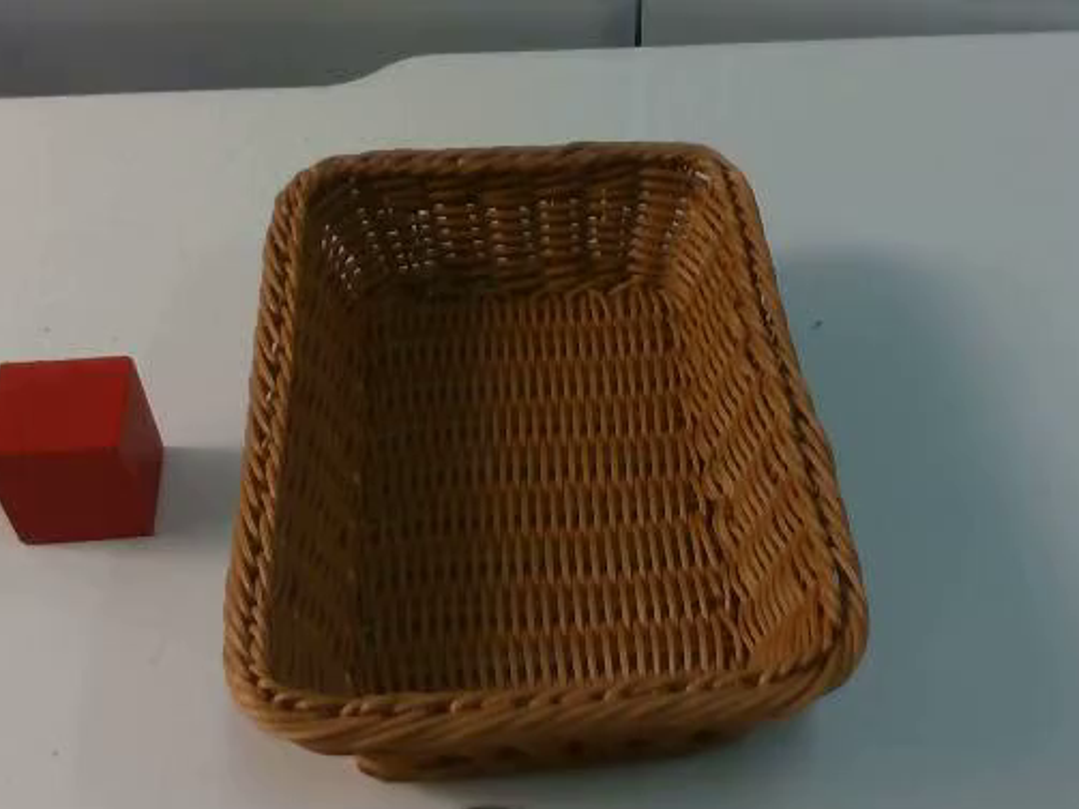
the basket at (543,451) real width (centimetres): 21
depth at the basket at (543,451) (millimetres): 547
